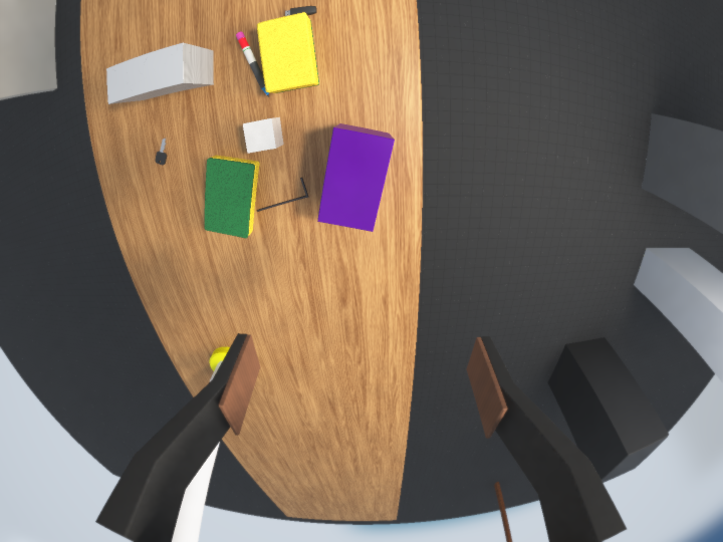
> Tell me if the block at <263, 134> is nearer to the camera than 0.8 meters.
Yes
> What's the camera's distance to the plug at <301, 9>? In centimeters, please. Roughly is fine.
27 centimeters
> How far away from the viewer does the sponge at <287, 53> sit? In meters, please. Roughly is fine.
0.28 meters
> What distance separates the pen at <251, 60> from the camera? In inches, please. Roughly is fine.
12 inches
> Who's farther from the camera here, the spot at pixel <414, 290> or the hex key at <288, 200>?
The spot at pixel <414, 290>
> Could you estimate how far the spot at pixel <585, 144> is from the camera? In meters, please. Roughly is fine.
0.95 meters
